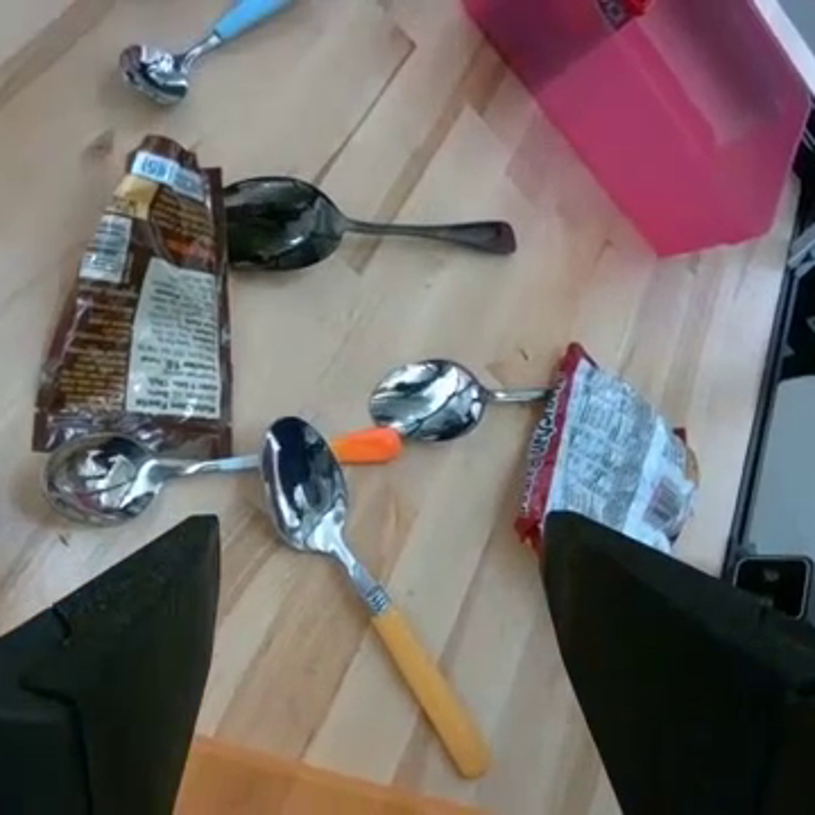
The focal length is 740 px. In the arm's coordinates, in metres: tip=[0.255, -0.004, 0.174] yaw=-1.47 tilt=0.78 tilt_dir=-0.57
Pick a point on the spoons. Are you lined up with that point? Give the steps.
Spoons: pixel (313, 490)
Going straight down, the gripper lands at: (75, 571)
Error right in the image: about 0.089 m
Error up in the image: about 0.034 m
Image right, in the arm's axes = (cos(yaw), sin(yaw)) = (cos(-1.47), sin(-1.47)) = (0.101, -0.995)
Image up, in the arm's axes = (-sin(yaw), cos(yaw)) = (0.995, 0.101)
Move = error right * image right + error up * image up = 0.089 * (0.101, -0.995) + 0.034 * (0.995, 0.101) = (0.043, -0.085) m
New position = tip + move = (0.255, -0.004) + (0.043, -0.085) = (0.298, -0.089) m
Length of the move = sqrt(0.043^2 + (-0.085)^2) = 0.095 m
Lined up (within 0.02 m)? 0.095 >= 0.02, so no
